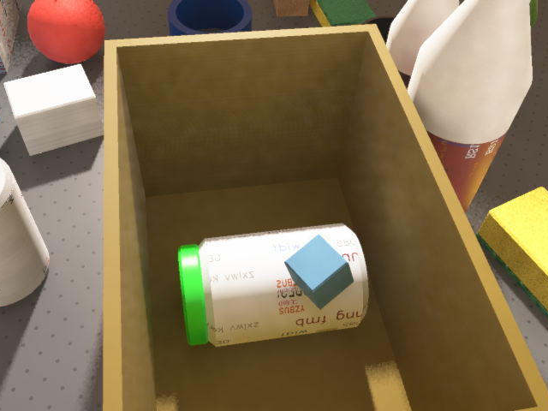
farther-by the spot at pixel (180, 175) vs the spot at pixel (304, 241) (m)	0.103
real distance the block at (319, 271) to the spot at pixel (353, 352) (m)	0.116
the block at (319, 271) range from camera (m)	0.369
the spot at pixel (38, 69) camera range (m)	0.644
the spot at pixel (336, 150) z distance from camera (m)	0.533
